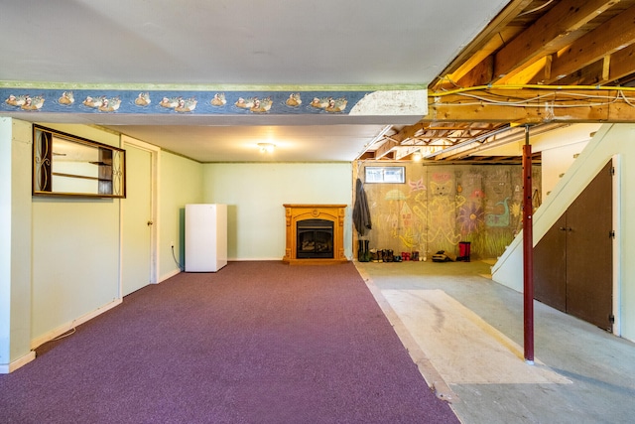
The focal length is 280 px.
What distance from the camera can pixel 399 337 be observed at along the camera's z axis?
264 centimetres

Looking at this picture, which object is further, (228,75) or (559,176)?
(559,176)

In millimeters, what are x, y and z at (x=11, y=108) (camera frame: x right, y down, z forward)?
(-2251, -759, 2051)

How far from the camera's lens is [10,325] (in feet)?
7.01

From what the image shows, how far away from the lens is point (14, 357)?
2.16m

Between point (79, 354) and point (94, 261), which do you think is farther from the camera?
point (94, 261)

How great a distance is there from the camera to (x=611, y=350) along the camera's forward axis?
243cm

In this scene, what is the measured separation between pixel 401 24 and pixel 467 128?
9.66 ft

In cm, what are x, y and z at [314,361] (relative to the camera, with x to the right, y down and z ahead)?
(-3, 120, 223)

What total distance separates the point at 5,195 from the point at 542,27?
3.91 m

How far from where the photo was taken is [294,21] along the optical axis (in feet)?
4.43

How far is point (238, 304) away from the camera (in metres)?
3.51

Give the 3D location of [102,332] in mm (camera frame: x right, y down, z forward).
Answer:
(-2123, 1186, 2756)

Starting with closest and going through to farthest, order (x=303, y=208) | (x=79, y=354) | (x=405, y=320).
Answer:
1. (x=79, y=354)
2. (x=405, y=320)
3. (x=303, y=208)

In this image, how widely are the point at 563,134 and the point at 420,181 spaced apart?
8.55 feet

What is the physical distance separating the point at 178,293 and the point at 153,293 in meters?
0.35

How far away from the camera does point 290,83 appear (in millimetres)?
2047

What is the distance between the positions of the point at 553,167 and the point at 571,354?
352cm

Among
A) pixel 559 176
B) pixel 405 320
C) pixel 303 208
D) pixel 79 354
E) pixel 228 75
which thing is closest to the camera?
pixel 228 75

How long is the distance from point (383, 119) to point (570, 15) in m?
1.16

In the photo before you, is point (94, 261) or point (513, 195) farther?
point (513, 195)

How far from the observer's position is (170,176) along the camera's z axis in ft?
15.9

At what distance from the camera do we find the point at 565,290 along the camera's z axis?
3328mm
